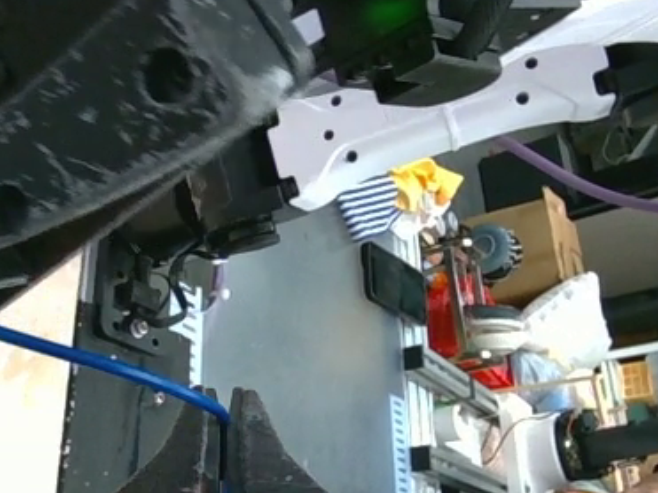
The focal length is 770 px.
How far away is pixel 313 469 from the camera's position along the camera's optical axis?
71.2cm

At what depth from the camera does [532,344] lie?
9.931ft

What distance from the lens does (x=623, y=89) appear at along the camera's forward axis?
450 mm

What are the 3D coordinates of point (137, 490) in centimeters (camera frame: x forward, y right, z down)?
(8.9, -2.3, 2.9)

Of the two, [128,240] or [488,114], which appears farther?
[128,240]

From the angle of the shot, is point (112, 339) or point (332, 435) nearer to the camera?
point (112, 339)

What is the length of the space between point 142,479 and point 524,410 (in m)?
1.15

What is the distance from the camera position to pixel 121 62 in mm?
102

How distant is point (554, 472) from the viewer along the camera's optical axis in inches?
42.79

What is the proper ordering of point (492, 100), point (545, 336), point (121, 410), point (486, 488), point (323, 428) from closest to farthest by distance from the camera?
point (492, 100) → point (121, 410) → point (323, 428) → point (486, 488) → point (545, 336)

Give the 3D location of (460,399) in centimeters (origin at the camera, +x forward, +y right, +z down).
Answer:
(103.4, 17.0, 20.4)

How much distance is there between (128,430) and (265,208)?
181 mm

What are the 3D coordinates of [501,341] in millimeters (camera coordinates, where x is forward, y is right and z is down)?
(2699, 576, 328)

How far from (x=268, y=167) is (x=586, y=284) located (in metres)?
2.96

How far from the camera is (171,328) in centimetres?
58.4

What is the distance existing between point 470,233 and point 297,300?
2.48m

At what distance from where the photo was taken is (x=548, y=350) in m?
3.11

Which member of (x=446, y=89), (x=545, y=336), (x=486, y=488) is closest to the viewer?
(x=446, y=89)

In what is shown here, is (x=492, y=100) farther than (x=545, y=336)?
No

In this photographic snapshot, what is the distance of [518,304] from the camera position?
330.9cm

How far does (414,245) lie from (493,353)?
1.71 meters

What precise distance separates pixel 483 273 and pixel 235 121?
9.964 feet

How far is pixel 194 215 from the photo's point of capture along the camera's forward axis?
538 millimetres
